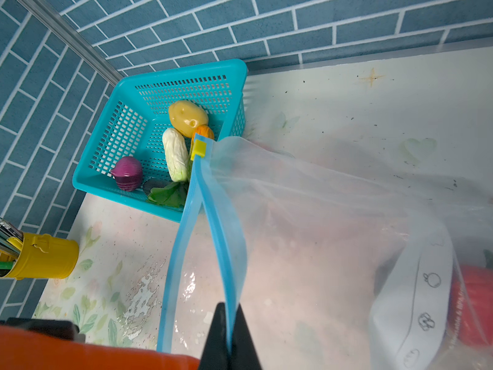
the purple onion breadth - 63 millimeters
